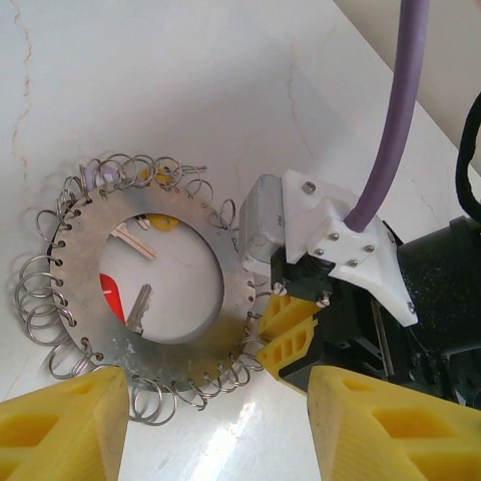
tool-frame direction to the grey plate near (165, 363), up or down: Down.
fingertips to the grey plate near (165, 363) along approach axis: 11 cm.
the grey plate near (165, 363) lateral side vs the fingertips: Left.
